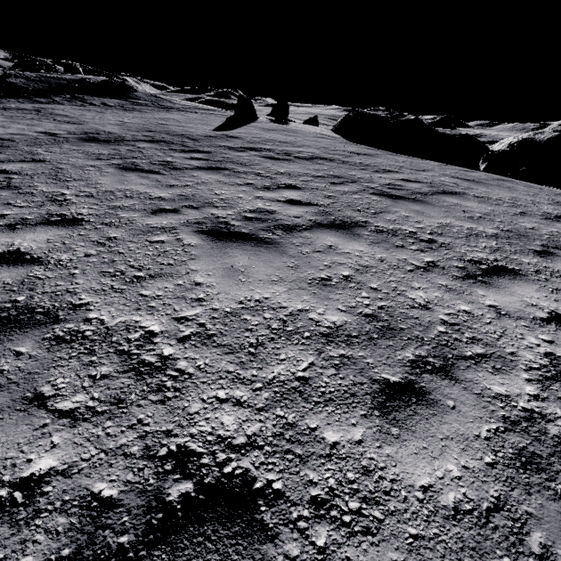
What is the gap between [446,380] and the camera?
2083mm

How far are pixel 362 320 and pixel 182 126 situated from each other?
1365 cm

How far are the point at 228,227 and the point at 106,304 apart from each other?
6.75 ft

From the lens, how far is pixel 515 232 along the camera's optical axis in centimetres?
496

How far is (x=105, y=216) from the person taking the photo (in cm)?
413

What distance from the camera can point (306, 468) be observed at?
1514mm

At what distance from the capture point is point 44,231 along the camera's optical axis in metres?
3.59

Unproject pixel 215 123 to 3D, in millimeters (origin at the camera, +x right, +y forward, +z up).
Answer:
(-3330, 14718, 8122)

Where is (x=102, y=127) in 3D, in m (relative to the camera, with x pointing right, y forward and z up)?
(-6.96, 11.16, 5.99)

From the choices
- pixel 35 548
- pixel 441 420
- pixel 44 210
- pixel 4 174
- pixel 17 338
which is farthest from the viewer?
pixel 4 174

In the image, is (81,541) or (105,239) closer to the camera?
(81,541)

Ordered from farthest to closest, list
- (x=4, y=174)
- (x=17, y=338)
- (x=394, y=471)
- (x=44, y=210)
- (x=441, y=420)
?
(x=4, y=174), (x=44, y=210), (x=17, y=338), (x=441, y=420), (x=394, y=471)

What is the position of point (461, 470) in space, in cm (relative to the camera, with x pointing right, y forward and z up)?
(100, 157, -104)

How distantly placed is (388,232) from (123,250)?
374 cm

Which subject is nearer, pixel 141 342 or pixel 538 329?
pixel 141 342

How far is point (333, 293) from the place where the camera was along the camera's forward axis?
2921 mm

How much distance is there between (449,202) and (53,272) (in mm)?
7029

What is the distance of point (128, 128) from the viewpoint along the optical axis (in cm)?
1142

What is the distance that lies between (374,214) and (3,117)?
1530cm

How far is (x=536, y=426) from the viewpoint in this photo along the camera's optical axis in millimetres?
1831

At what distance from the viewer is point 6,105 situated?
48.6 ft

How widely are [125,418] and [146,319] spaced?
2.94ft

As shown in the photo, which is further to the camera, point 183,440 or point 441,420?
point 441,420
